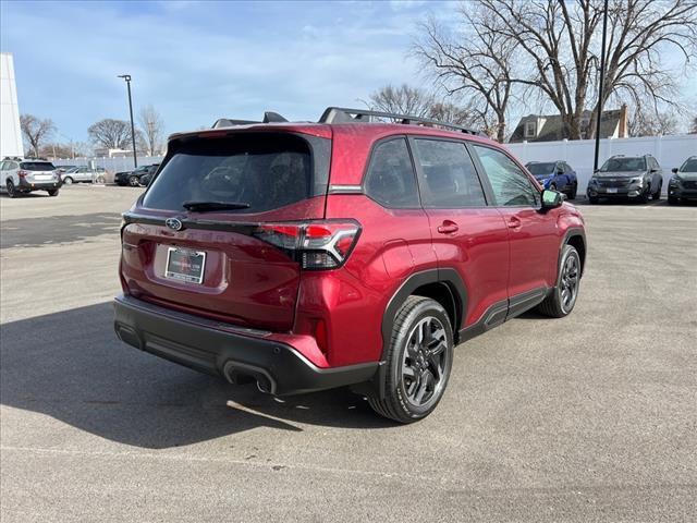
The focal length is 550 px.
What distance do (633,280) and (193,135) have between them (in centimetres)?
617

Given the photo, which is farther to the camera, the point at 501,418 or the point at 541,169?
the point at 541,169

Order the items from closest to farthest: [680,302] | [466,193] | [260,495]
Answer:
[260,495] < [466,193] < [680,302]

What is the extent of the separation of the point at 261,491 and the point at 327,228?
1395 millimetres

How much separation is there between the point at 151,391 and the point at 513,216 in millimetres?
3098

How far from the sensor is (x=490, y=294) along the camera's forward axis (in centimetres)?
412

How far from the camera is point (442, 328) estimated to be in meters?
3.62

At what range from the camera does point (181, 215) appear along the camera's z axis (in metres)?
3.26

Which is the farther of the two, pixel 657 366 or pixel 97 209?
pixel 97 209

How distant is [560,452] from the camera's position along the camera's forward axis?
311 centimetres

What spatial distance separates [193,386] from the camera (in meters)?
4.22

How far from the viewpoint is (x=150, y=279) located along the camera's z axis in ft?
11.5

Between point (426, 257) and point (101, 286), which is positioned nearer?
point (426, 257)

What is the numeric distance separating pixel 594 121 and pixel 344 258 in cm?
4346

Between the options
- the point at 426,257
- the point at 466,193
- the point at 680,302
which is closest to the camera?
the point at 426,257

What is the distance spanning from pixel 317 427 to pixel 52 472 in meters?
1.53

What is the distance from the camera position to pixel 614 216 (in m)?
16.2

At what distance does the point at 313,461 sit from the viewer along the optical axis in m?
3.12

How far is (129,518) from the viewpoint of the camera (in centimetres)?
267

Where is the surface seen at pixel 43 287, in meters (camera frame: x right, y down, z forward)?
(-4.23, 0.35, 7.66)

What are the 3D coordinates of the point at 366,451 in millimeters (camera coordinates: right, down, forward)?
(104, 1099, 3199)

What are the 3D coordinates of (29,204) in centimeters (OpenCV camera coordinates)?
(-1390, -250, 2414)

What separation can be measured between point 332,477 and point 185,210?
1.74 meters
